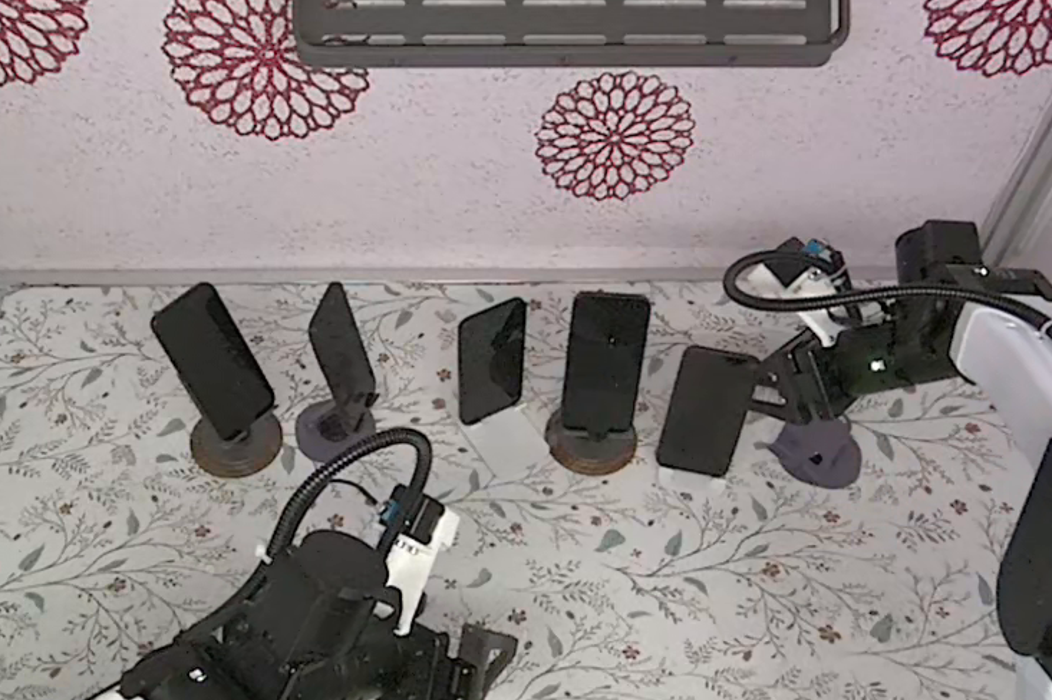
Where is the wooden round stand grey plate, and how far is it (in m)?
(590, 453), 1.081 m
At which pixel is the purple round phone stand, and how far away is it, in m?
(322, 428), 1.089 m
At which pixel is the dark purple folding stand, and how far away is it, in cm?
(827, 455), 103.1 cm
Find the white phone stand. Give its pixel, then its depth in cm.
(513, 449), 108.5 cm
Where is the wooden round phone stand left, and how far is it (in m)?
(221, 456), 1.062 m
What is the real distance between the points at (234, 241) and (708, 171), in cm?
54.4
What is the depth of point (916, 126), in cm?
114.0
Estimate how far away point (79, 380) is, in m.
1.147
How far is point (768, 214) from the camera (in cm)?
123.4
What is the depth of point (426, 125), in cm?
113.3
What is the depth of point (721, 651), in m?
0.948
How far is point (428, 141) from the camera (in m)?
1.148
